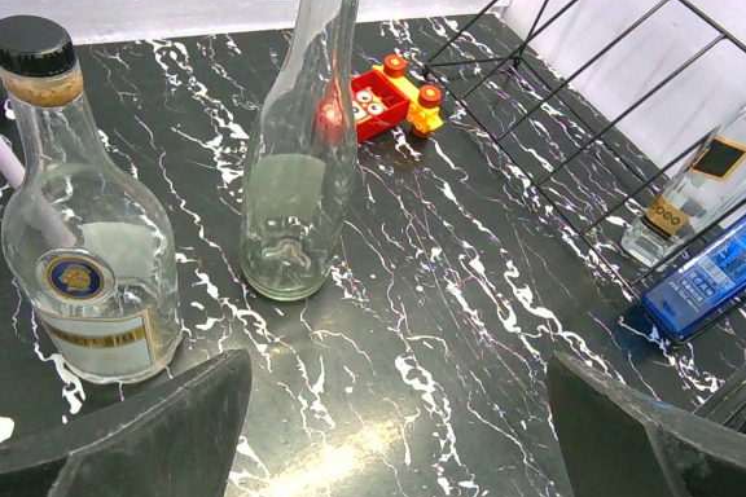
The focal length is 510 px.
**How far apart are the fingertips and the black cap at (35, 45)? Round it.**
0.20 m, roughly.

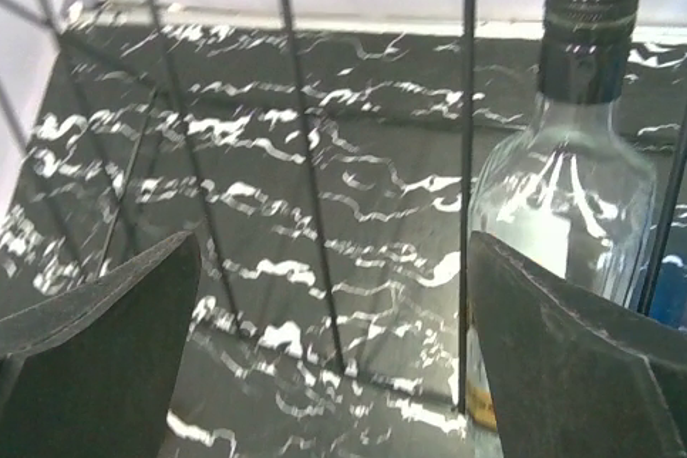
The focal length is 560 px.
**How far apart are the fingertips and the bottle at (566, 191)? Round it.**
0.10 m, roughly.

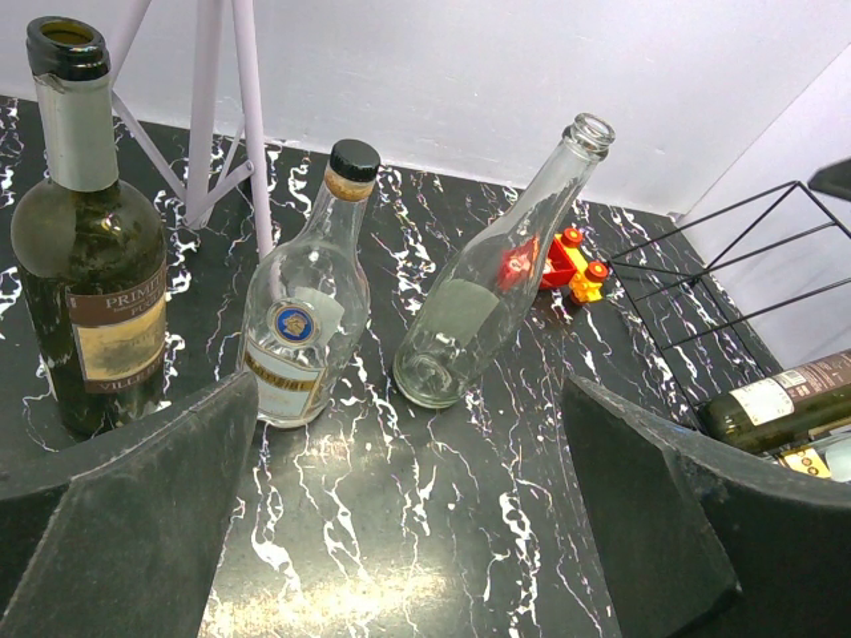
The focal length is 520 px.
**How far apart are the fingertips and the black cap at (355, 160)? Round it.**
0.18 m, roughly.

